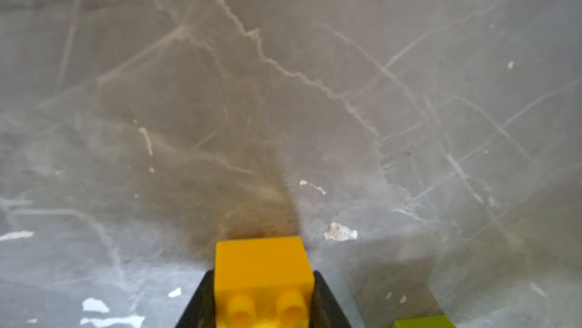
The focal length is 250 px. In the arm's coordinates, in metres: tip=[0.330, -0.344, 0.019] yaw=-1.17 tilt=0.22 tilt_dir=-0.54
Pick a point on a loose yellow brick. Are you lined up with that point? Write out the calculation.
Loose yellow brick: at (262, 259)
Going straight down, the gripper lands at: (258, 287)
Error right in the picture ≈ 0.001 m
Error up in the picture ≈ 0.013 m
Picture right, in the arm's axes = (cos(yaw), sin(yaw)) = (cos(-1.17), sin(-1.17)) = (0.390, -0.921)
Picture up, in the arm's axes = (-sin(yaw), cos(yaw)) = (0.921, 0.390)
Move = error right × picture right + error up × picture up = 0.001 × (0.390, -0.921) + 0.013 × (0.921, 0.390) = (0.012, 0.004) m
New position = tip + move = (0.330, -0.344) + (0.012, 0.004) = (0.342, -0.340) m
Distance to move = √(0.012² + 0.004²) = 0.013 m
Lined up (within 0.02 m)? 0.013 < 0.02, so yes
